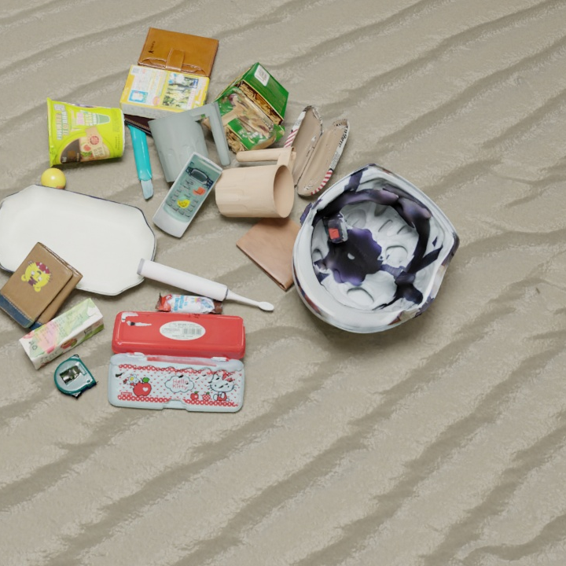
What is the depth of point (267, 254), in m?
1.164
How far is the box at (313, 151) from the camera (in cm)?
121.4
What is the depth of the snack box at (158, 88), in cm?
123.9
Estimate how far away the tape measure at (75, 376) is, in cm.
107.0
